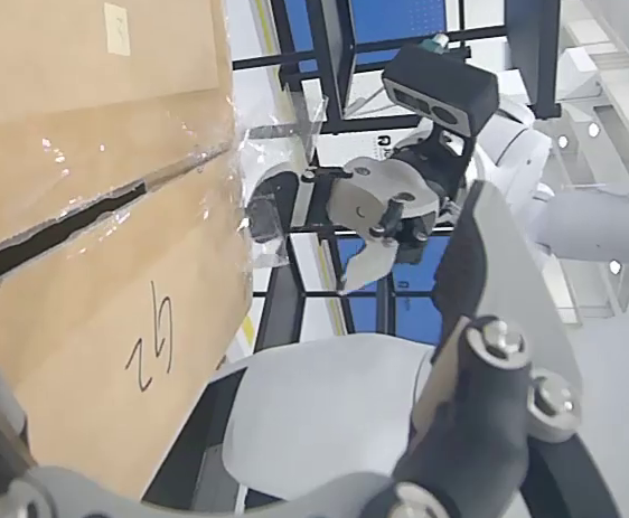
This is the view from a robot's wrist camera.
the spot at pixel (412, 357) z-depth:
56.5cm
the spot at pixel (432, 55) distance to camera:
34.3cm
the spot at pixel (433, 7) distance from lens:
296.1cm
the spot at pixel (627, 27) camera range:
496.3cm
